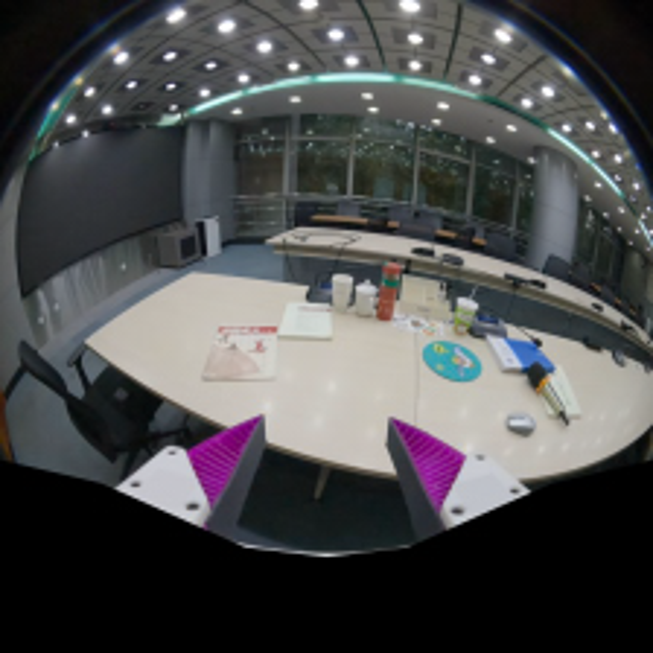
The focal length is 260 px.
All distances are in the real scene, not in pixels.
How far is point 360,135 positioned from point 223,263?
3.765 meters

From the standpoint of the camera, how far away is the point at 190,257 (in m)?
3.908

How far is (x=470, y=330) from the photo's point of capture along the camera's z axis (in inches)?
36.75

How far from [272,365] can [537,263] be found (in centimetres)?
441.8

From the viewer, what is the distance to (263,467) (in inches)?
45.49

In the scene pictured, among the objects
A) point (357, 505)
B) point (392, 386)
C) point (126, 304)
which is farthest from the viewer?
point (126, 304)

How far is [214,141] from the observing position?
11.925ft

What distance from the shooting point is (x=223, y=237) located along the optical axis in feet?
16.039

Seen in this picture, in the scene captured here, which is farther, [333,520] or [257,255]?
[257,255]

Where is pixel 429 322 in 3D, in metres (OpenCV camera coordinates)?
(0.430, -0.015, 1.006)

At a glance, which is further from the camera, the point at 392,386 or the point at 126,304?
the point at 126,304

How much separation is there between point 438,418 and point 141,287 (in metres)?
4.258

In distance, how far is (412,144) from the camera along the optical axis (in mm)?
4047

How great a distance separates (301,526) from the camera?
2.903 feet

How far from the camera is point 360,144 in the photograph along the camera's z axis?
13.929 ft

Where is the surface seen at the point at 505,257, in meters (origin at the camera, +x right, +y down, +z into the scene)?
(2.611, -0.989, 2.946)

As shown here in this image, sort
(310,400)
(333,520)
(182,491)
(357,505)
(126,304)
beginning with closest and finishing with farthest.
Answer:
1. (182,491)
2. (310,400)
3. (333,520)
4. (357,505)
5. (126,304)

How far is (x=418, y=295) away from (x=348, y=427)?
709 mm

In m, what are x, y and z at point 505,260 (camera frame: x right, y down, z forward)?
(2.611, -0.946, 2.955)

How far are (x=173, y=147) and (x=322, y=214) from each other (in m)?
3.208

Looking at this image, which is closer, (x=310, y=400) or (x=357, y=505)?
(x=310, y=400)

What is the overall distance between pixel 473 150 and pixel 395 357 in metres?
5.751

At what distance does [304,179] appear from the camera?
4.801 m
